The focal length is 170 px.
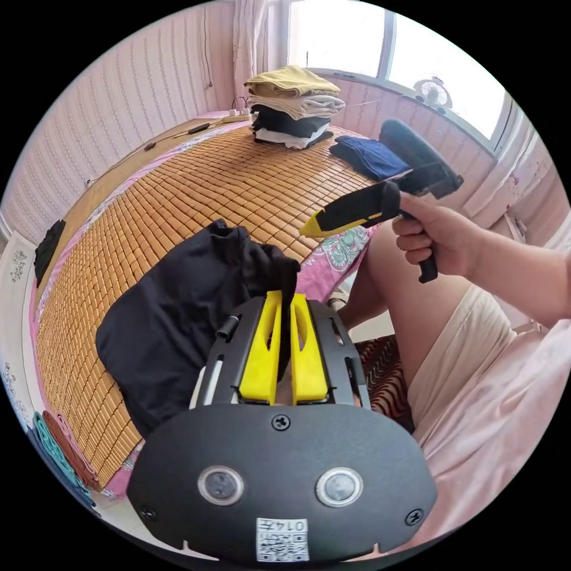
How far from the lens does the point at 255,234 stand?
34.4 cm

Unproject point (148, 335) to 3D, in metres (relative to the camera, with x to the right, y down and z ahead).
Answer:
(-0.265, 0.084, 0.249)

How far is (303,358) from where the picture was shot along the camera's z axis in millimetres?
74

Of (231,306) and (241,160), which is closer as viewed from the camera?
(231,306)

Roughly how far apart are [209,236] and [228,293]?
5.79 inches

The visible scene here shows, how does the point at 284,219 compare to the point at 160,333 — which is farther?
the point at 284,219

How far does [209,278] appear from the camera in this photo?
0.963 feet

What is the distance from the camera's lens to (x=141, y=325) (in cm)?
25.4

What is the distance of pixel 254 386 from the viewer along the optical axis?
2.43 inches

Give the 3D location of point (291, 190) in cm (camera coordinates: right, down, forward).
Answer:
(1.1, -27.4, 40.4)

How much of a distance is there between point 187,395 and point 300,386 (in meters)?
0.273

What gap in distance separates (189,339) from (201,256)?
164mm

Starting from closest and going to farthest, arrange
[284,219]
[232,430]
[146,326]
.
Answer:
[232,430], [146,326], [284,219]

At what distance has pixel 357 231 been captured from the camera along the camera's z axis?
0.352 m

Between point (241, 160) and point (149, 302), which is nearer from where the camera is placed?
point (149, 302)

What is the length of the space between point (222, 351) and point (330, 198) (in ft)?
1.475

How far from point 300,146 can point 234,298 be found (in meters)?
0.642

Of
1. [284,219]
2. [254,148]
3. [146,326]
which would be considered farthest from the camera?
[254,148]

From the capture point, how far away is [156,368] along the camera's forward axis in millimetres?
231

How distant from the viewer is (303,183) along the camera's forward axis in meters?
0.417

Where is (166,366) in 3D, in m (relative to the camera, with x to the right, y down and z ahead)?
(-0.215, 0.133, 0.235)

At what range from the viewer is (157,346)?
24.6cm

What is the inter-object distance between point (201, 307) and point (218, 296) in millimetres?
36
